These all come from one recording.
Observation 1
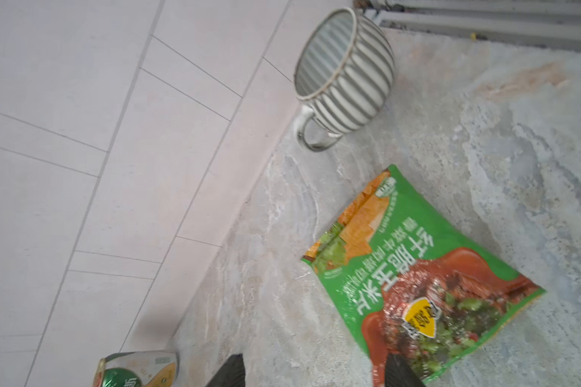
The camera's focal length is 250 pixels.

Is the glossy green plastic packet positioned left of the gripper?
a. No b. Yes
a.

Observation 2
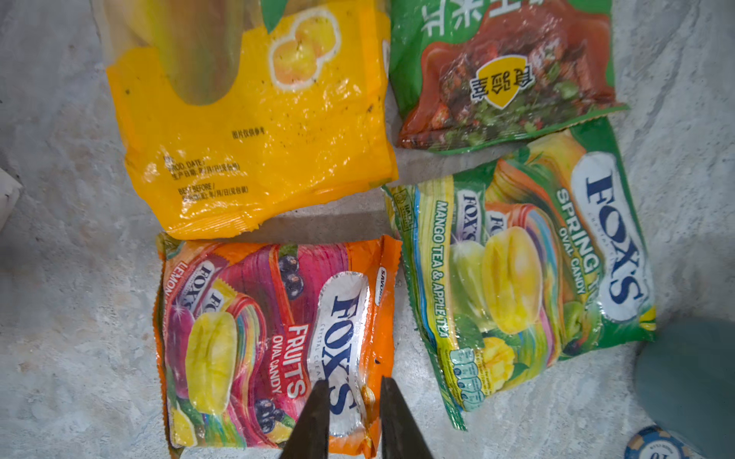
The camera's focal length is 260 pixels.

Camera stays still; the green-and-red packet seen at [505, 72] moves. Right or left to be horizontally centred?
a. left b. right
a.

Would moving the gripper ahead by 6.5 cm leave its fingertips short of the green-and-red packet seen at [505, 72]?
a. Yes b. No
a.

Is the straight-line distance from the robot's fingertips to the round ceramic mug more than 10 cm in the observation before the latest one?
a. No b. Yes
b.

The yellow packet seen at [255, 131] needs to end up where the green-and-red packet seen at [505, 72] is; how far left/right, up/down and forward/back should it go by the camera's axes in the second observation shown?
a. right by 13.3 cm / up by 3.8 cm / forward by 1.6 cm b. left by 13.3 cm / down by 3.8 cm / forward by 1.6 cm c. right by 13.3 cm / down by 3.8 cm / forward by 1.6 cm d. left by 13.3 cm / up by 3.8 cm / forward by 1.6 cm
a.

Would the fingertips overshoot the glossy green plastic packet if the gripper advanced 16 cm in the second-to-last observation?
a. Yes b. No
a.

